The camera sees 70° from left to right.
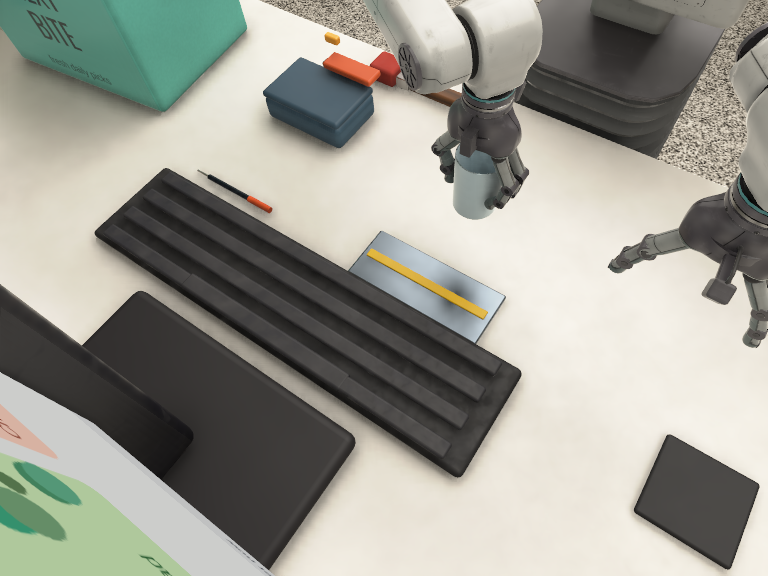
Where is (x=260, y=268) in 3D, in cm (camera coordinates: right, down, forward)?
(-19.8, -3.1, 88.2)

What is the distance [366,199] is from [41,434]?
0.72 meters

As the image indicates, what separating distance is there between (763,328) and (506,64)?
1.191 feet

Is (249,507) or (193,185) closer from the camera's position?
(249,507)

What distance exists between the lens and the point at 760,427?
744 millimetres

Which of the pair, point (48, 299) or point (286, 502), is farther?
point (48, 299)

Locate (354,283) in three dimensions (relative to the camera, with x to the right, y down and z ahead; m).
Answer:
(-0.046, -0.007, 0.857)

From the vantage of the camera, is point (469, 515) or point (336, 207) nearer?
point (469, 515)

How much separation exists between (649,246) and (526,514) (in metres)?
0.38

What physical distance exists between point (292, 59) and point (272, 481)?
876mm

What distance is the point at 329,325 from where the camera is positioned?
0.84 metres

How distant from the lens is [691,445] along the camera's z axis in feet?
2.42

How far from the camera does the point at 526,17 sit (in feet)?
1.72

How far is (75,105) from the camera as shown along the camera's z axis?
1.15 metres

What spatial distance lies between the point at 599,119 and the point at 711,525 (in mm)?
686

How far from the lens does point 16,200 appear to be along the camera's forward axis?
1.03m

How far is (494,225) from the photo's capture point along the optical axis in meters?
0.94

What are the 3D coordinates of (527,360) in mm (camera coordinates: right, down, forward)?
(212, 107, 811)

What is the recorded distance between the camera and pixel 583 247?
2.961 ft

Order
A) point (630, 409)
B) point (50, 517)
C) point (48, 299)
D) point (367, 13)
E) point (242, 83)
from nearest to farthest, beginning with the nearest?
point (50, 517), point (630, 409), point (48, 299), point (242, 83), point (367, 13)

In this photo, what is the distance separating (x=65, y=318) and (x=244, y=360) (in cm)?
32.7

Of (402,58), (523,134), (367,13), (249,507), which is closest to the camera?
(402,58)

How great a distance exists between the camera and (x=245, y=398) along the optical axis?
0.78m
